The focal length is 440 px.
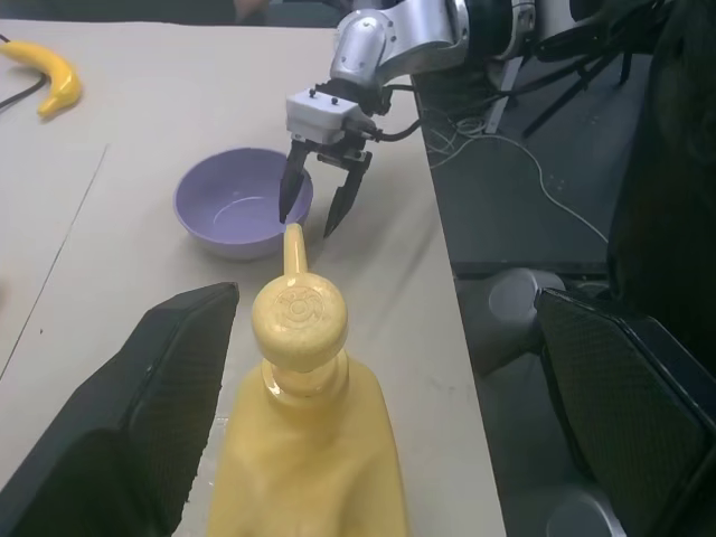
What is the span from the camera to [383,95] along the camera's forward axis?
0.387 metres

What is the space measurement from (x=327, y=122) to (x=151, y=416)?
307 mm

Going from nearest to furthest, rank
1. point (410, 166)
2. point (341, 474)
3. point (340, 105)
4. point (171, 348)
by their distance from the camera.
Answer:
point (171, 348) → point (341, 474) → point (340, 105) → point (410, 166)

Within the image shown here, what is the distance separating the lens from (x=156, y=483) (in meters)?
0.063

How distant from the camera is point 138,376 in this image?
0.062 m

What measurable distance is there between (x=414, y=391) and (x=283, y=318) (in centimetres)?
24.0

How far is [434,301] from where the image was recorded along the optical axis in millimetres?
394

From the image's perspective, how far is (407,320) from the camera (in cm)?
38.2

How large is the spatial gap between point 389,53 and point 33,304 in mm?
375

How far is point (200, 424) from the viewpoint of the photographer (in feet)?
0.256

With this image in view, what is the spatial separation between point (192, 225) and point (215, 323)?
0.341 m

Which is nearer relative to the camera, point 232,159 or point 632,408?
point 632,408

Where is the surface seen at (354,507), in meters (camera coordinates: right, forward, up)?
(-0.001, 0.142, -0.077)

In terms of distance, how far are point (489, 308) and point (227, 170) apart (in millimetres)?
320

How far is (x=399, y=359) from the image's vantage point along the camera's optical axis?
1.178ft

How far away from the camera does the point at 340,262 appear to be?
0.420 m

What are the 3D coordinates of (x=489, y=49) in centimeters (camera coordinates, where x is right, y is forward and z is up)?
(10.8, 36.0, 18.1)

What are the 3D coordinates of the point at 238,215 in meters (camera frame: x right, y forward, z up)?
(-0.118, 0.436, 0.054)

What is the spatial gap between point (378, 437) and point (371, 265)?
0.267 m

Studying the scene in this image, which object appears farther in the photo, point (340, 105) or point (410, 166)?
point (410, 166)

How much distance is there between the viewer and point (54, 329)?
14.61 inches

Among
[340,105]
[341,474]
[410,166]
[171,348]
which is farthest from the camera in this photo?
[410,166]

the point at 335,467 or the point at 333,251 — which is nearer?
the point at 335,467
